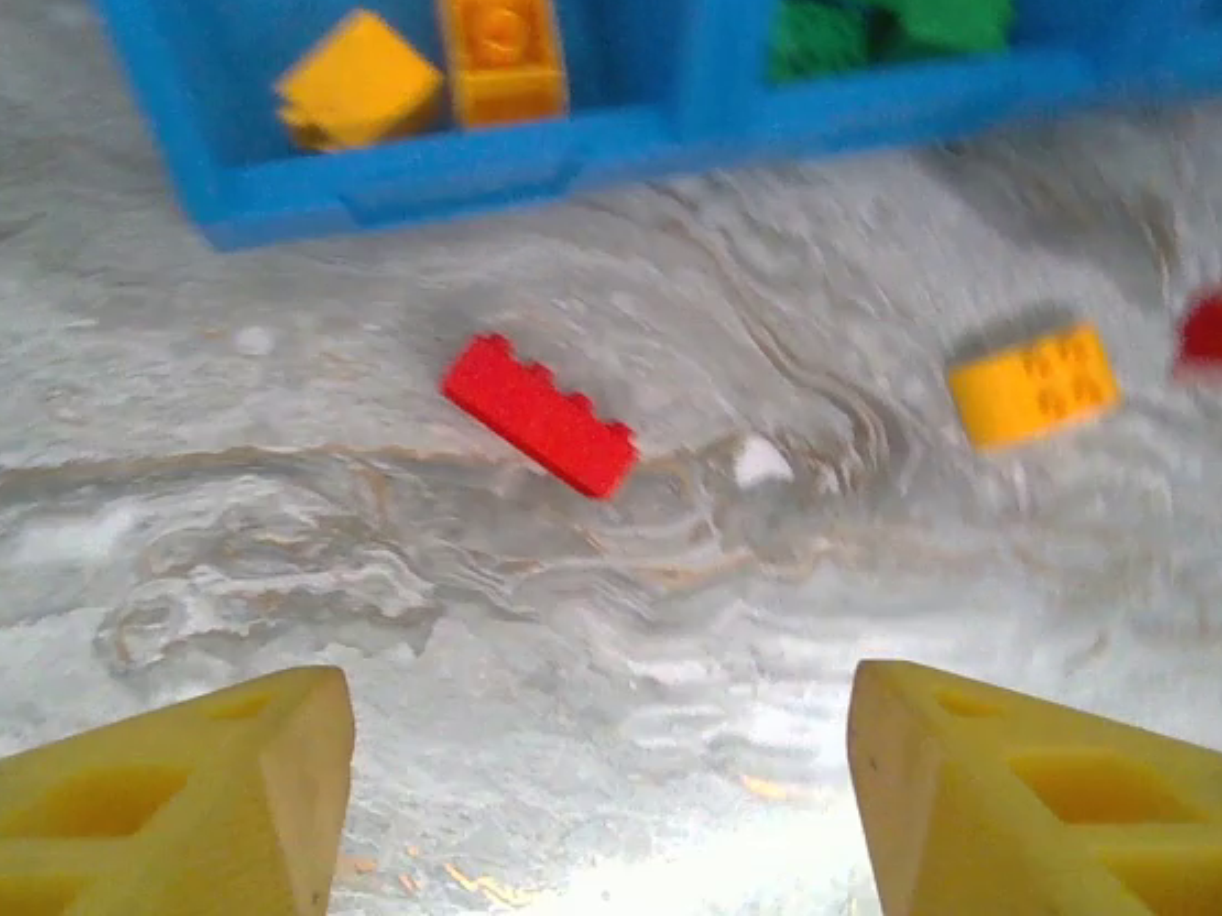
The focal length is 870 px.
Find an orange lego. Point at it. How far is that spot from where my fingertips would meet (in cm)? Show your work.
Where the fingertips would meet: at (597, 713), depth ≈ 9.3 cm
Orange lego: at (498, 23), depth ≈ 27.0 cm
Ahead = object depth - fingertip depth = 27.0 - 9.3 = 17.7 cm
Right of the fingertips ≈ -2.9 cm
Down from the fingertips ≈ -15.0 cm
Straight-line distance = sqrt(ahead^2 + right^2 + down^2) = sqrt(17.7^2 + (-2.9)^2 + (-15.0)^2) = 23.4 cm
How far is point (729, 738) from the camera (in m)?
0.299
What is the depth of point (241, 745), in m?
0.072
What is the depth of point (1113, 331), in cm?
34.3
